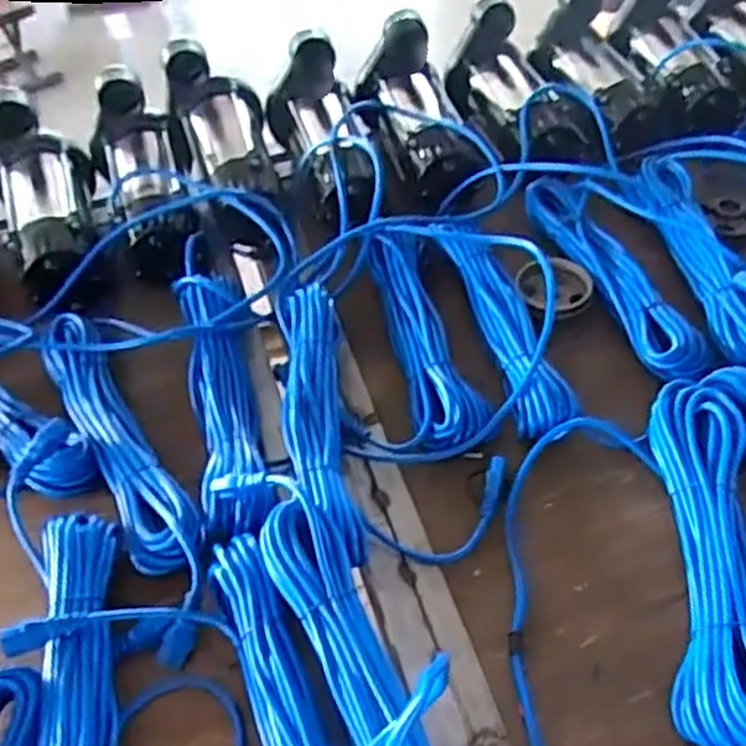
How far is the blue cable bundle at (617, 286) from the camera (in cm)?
94.7
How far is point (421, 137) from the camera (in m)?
1.016
